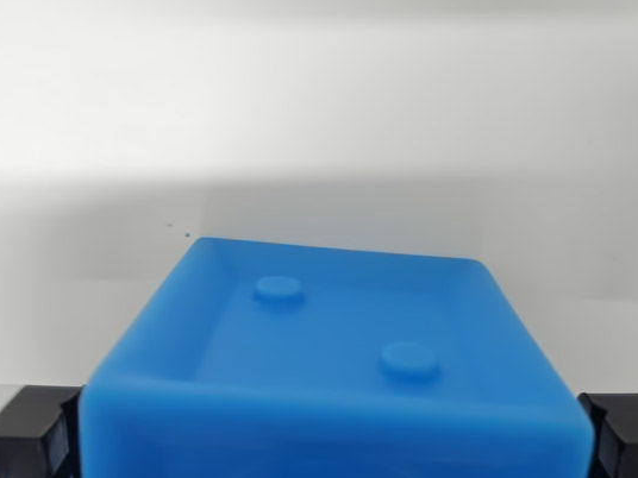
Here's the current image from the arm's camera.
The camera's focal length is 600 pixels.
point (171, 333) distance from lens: 76 mm.
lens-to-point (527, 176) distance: 106 mm.
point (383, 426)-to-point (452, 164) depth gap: 41 mm.
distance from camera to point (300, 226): 111 mm.
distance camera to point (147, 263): 115 mm.
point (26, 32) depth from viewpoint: 104 mm.
